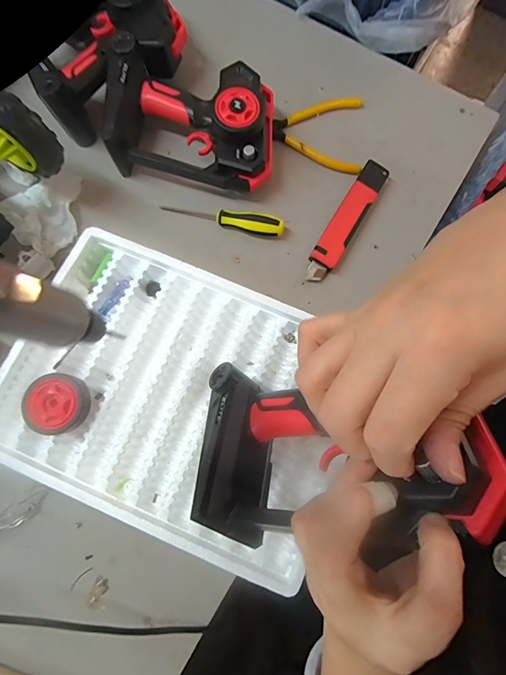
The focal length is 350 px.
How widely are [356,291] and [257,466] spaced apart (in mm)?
250

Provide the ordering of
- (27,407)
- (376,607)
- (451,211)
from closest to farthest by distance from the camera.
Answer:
(376,607) → (27,407) → (451,211)

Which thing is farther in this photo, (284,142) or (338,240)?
(284,142)

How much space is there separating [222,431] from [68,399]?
166 millimetres

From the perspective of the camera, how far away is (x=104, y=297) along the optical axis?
38.7 cm

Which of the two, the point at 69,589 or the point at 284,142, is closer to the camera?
the point at 69,589

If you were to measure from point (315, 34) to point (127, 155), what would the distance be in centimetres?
33.0

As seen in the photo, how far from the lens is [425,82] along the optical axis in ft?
1.58

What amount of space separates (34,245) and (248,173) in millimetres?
265

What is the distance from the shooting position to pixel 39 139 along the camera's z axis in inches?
13.44

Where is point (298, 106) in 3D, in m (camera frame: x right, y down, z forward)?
(0.062, -0.313, 0.476)

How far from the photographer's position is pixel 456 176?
17.85 inches

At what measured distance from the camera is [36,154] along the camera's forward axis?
34.8 cm

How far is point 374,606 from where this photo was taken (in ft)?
0.51

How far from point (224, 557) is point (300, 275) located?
0.30 m

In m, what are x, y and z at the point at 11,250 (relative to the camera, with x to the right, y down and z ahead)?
(-0.279, -0.101, 0.406)

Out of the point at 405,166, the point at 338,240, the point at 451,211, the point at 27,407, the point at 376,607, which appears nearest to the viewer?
the point at 376,607

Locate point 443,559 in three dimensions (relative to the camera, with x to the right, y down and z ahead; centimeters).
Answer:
(7.6, 8.8, 14.0)

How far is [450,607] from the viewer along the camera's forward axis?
0.13 metres

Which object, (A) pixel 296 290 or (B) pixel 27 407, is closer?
(B) pixel 27 407

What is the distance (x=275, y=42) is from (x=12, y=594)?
735 millimetres

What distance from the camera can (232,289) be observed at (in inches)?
14.74

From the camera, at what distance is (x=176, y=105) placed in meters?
0.42
